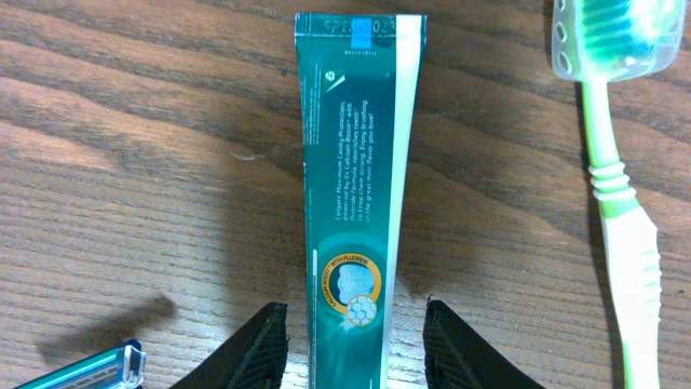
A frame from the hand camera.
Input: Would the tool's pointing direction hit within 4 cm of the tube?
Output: No.
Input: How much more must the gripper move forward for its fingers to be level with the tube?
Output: 1.3 cm.
